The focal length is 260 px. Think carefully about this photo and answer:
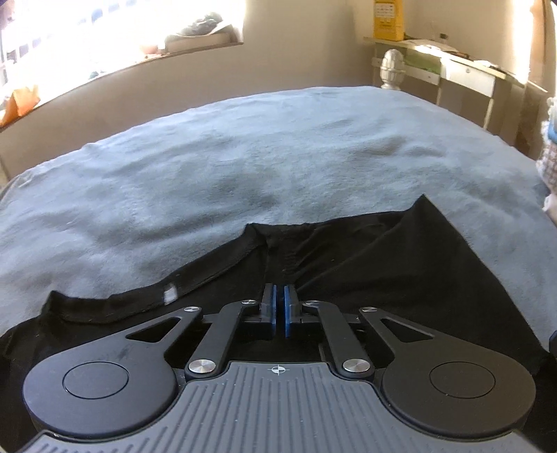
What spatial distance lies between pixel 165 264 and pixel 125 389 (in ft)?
0.502

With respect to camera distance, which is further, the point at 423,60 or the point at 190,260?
the point at 423,60

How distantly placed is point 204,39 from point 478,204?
1.313 meters

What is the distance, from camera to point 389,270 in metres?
0.174

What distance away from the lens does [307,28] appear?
102.3cm

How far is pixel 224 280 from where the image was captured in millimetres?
175

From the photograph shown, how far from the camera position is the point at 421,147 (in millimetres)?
327

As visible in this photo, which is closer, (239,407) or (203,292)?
(239,407)

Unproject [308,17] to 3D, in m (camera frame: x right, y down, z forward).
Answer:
(0.145, -1.056, 0.988)

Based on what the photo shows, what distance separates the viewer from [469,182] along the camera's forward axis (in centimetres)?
26.3

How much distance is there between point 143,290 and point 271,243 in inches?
4.07

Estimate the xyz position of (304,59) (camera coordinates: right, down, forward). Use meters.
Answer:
(0.123, -0.852, 1.116)

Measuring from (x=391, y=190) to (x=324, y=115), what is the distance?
9.29 inches

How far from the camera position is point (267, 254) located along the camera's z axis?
18.9cm

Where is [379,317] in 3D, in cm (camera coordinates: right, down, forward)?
(3.6, 3.3, 8.6)

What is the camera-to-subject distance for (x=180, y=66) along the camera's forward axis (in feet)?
3.078

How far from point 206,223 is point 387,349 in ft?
0.616

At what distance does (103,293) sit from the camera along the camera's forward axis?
6.46 inches

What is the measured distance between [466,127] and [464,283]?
48.7 cm

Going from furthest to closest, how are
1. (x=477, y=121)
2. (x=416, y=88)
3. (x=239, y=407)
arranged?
(x=416, y=88) > (x=477, y=121) > (x=239, y=407)

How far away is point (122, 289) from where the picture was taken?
16.8cm

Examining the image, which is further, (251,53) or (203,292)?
(251,53)

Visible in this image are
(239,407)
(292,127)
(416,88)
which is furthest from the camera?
(416,88)
